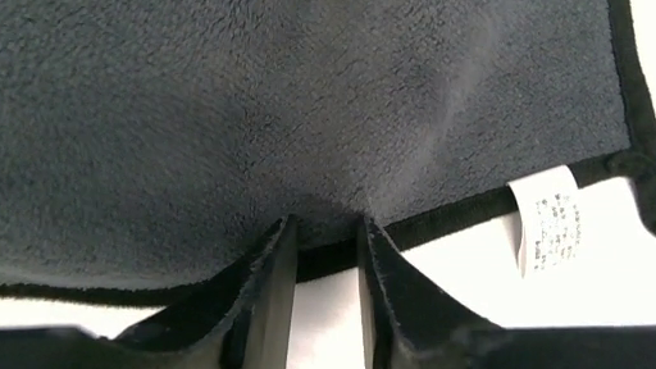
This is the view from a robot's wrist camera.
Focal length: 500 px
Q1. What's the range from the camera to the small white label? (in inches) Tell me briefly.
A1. In camera coordinates, the small white label has a depth of 6.3 in.

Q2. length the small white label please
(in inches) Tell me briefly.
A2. The estimated length of the small white label is 1.3 in.

